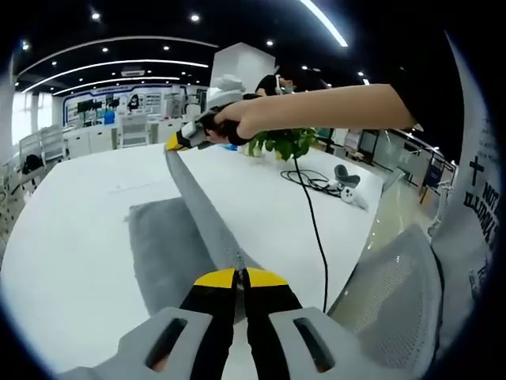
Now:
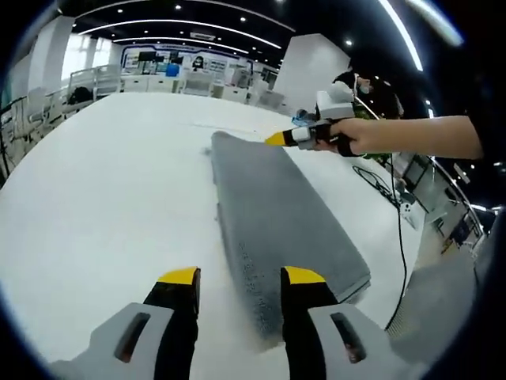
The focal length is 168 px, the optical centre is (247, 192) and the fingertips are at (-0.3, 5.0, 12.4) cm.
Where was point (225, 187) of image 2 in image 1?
[140, 256]
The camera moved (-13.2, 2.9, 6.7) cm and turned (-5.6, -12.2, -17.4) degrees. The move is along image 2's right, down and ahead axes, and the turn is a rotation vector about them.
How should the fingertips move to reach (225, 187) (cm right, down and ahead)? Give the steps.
Match in image 1: (140, 256)
Lens distortion: too large to triangulate
Estimated depth: about 23.4 cm
Right of the camera = (x - centre x) * depth / focal length = (225 - 247) * 23.4 / 168 = -3.1 cm
Down from the camera = (y - centre y) * depth / focal length = (187 - 192) * 23.4 / 168 = -0.7 cm
Offset = (right, down, depth) - fingertips = (-3.1, -0.7, 23.4) - (-0.3, 5.0, 12.4) = (-2.8, -5.7, 11.0) cm
Would the fingertips close on that exact spot? no
